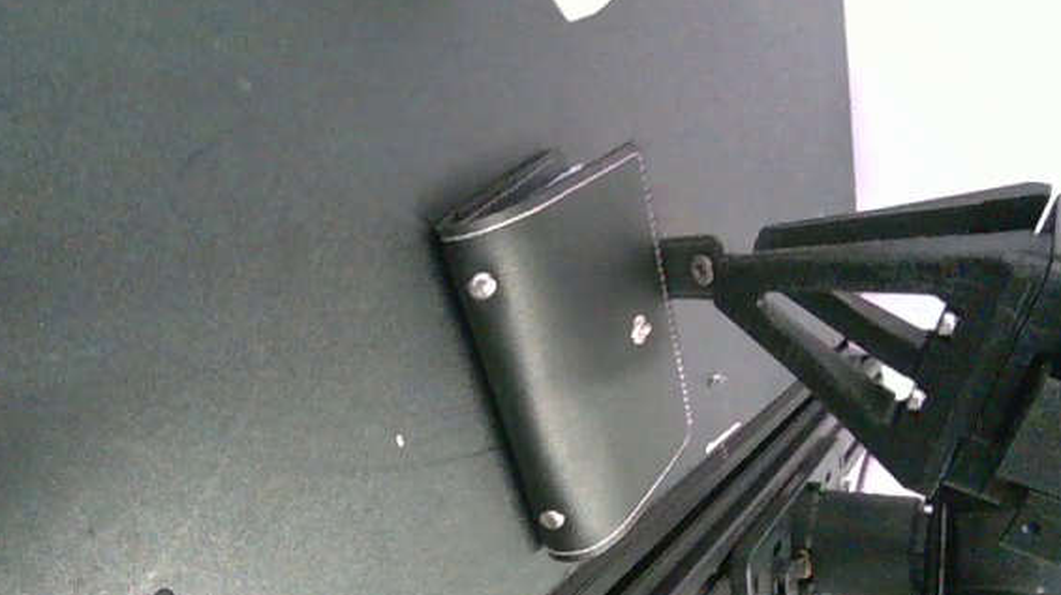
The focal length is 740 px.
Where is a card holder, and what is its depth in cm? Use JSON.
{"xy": [553, 259], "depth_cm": 19.2}
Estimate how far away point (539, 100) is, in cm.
22.4
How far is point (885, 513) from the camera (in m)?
0.385
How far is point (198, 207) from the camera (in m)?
0.135
